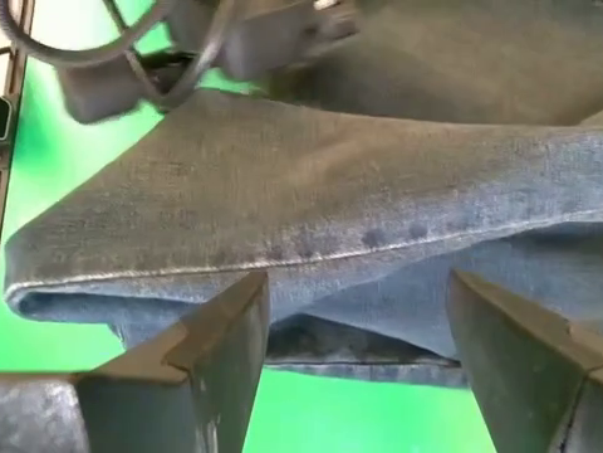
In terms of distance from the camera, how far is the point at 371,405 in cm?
26.5

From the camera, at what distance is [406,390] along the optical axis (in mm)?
264

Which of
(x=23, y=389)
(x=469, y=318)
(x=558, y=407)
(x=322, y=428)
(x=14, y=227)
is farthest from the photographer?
(x=14, y=227)

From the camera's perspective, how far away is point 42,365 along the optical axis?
1.049ft

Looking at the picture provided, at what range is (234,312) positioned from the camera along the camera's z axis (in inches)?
3.10

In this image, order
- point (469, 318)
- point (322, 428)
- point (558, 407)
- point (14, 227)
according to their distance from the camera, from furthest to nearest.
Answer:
point (14, 227)
point (322, 428)
point (469, 318)
point (558, 407)

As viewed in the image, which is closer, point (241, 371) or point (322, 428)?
point (241, 371)

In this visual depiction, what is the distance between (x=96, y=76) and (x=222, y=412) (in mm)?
201

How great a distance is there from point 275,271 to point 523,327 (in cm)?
10.7

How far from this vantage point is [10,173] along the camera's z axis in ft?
1.284

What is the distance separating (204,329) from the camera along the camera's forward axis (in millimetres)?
72

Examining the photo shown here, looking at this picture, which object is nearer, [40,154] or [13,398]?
[13,398]

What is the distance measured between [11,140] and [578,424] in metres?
0.480

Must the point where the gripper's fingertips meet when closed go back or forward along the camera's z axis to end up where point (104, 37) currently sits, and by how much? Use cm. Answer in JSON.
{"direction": "forward", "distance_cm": 32.2}

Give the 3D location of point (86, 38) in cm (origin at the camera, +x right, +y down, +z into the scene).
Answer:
(-22.5, -19.6, 43.4)

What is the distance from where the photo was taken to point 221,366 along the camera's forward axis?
69 millimetres

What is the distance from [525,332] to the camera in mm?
70

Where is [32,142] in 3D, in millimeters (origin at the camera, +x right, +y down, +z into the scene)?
(-257, -80, 399)

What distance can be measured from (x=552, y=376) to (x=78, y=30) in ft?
1.712

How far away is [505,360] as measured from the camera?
7.7 cm

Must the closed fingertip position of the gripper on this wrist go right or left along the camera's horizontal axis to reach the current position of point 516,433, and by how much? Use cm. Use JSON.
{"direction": "right", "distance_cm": 2.5}

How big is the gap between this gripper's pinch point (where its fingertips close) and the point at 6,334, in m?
0.345

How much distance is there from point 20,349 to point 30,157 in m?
0.177

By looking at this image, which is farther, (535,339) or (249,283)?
(249,283)

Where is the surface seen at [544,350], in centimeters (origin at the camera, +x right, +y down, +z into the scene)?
(4.1, 2.1, 6.5)

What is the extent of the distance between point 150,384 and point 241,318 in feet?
0.106

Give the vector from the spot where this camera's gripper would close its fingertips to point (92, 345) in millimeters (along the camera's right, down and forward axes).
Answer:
(-176, 72, 209)
